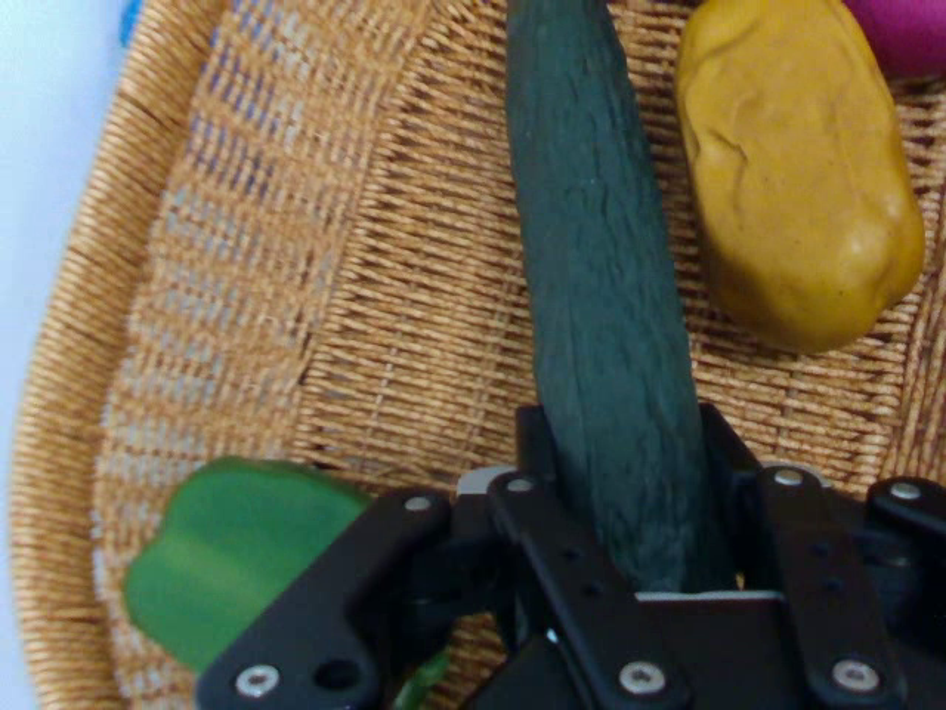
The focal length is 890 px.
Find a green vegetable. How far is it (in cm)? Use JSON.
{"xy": [238, 556], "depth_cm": 22.2}
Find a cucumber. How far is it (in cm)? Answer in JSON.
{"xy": [599, 280], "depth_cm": 17.9}
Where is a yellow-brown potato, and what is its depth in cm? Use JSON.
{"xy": [798, 161], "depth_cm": 20.4}
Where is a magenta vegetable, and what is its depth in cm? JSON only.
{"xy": [902, 31], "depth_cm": 22.0}
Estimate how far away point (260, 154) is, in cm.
28.9
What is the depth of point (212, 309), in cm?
28.4
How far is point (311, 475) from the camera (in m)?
0.23
